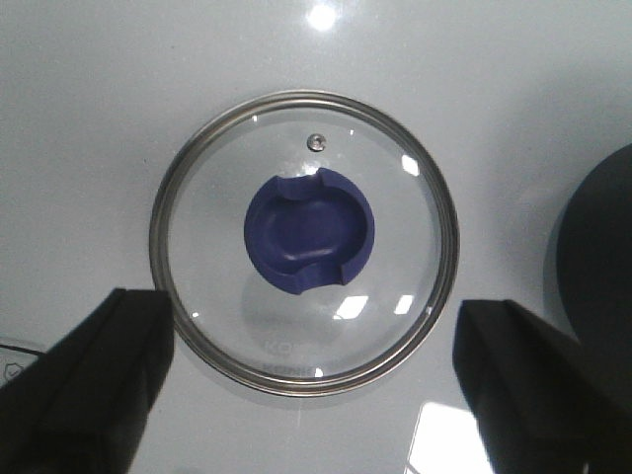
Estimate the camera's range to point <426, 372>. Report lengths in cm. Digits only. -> 27.9
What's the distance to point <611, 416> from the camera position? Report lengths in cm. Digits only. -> 6.7
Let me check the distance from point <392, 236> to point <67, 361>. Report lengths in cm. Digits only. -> 22.3
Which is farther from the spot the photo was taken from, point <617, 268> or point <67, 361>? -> point <617, 268>
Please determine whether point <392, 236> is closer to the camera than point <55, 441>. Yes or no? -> No
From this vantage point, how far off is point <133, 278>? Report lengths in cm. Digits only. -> 27.3
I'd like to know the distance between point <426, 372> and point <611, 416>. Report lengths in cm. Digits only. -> 22.1
